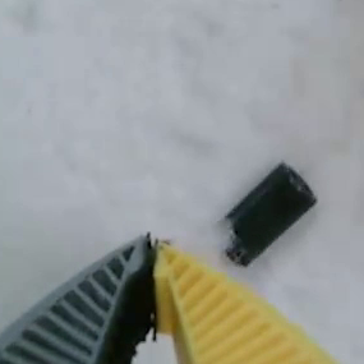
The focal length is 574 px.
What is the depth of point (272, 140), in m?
0.200
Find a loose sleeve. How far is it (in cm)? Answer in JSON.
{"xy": [270, 212], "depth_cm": 18.7}
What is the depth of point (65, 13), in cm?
22.0
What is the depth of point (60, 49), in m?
0.221
